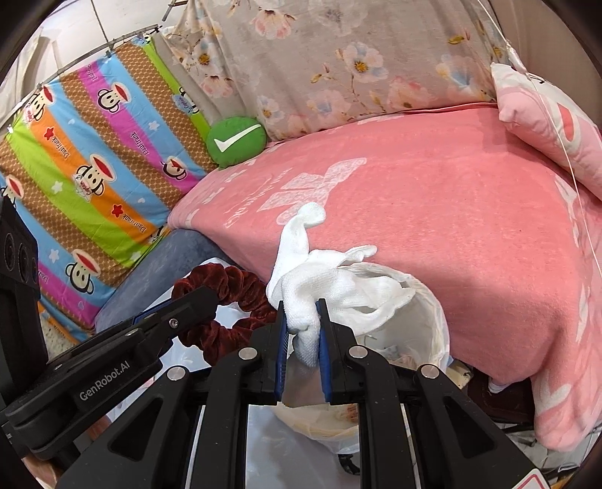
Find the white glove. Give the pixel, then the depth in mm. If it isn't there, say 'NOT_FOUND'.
(320, 278), 121 millimeters

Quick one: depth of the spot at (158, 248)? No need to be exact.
1022 millimeters

